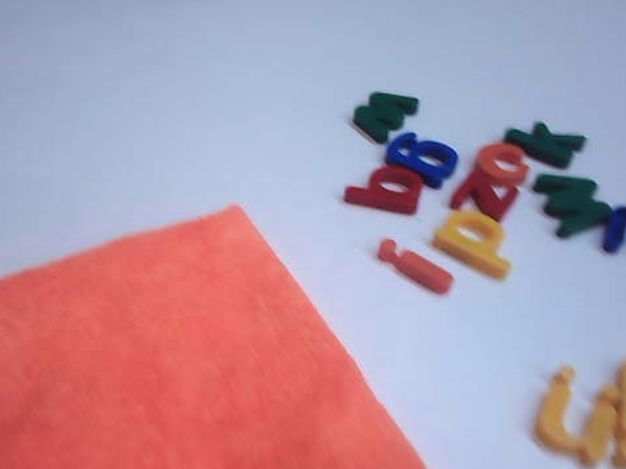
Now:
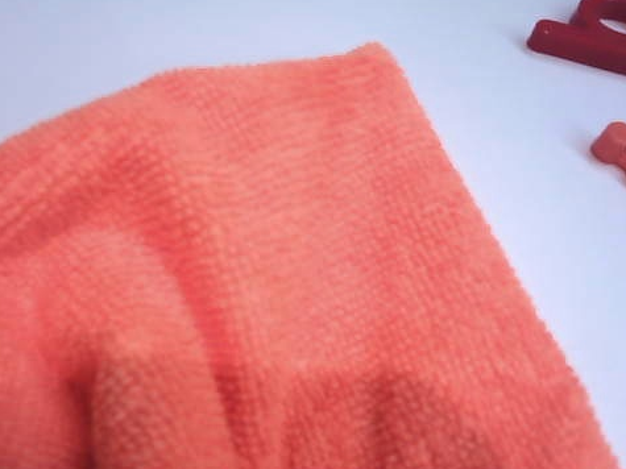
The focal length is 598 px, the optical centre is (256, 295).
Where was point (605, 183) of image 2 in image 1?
[385, 272]
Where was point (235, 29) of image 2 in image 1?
[173, 201]
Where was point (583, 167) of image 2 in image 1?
[373, 265]
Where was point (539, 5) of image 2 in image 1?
[349, 178]
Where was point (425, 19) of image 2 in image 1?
[284, 189]
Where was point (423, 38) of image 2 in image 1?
[283, 200]
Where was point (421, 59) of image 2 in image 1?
[281, 212]
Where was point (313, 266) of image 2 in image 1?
[211, 319]
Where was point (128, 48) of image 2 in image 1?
[110, 215]
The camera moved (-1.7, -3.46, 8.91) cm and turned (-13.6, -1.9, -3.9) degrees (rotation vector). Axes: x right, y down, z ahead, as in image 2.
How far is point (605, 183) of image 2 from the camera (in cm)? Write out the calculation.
Same point in image 1: (385, 272)
Lens distortion: small
With the camera's turn undone = (385, 272) rotated by (13.6, 1.9, 3.9) degrees = (417, 135)
Parallax in x = 417 - 605 = -188 px
Pixels from centre = 417 - 256 = 161 px
Depth = (focal length · move right - pixels from centre · move ahead) / parallax = (598 · (-1.7) - 161 · 8.91) / (-188) = (-1016.6 - 1434.51) / (-188) = -2451.11 / (-188) = 13.0 cm
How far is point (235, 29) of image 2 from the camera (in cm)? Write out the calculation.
Same point in image 1: (173, 201)
Lens distortion: small
With the camera's turn undone = (173, 201) rotated by (13.6, 1.9, 3.9) degrees = (200, 42)
Parallax in x = 200 - 235 = -35 px
Pixels from centre = 200 - 256 = -56 px
Depth = (focal length · move right - pixels from centre · move ahead) / parallax = (598 · (-1.7) - (-56) · 8.91) / (-35) = (-1016.6 - (-498.96)) / (-35) = -517.64 / (-35) = 14.8 cm
